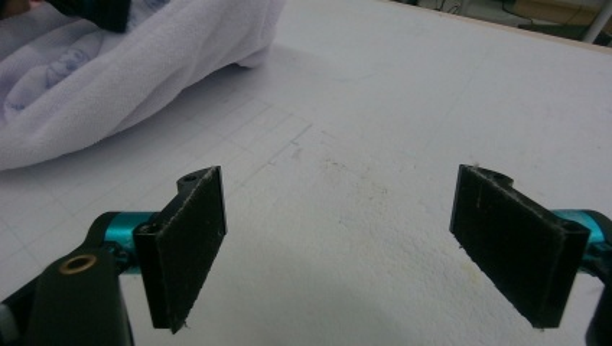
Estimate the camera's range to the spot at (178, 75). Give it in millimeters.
Maybe 203 millimeters.
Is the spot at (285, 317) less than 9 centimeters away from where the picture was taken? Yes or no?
No
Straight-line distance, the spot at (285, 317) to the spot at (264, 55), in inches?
roughly 8.8 inches
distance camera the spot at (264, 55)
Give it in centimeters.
Looks like 27.9 centimeters.
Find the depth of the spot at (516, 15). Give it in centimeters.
195.9 centimeters.
